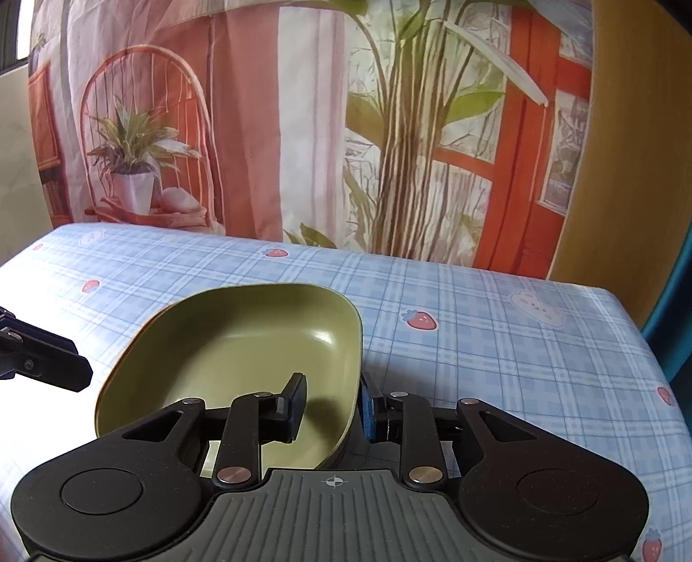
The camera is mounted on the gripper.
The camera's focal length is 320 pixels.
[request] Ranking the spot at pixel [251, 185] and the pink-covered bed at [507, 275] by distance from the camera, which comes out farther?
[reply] not in this picture
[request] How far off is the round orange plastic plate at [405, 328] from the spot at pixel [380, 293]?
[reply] round orange plastic plate not found
